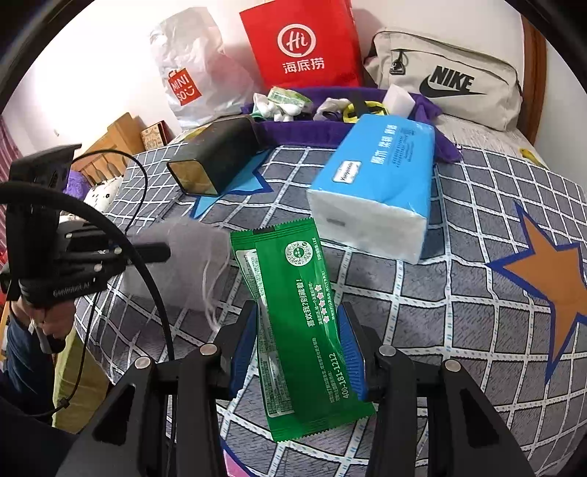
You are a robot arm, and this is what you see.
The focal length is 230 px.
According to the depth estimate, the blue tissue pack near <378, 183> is 14.2 centimetres from the camera.
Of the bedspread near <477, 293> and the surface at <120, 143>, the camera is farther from the surface at <120, 143>.
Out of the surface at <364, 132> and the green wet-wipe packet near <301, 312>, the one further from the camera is the surface at <364, 132>.
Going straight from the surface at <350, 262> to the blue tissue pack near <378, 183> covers 6.4 centimetres.
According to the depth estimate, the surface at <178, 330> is 17.1 centimetres from the camera.
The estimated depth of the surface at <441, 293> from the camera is 13.9 centimetres.
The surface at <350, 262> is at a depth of 17.3 centimetres.
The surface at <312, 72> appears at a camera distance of 38.0 centimetres.
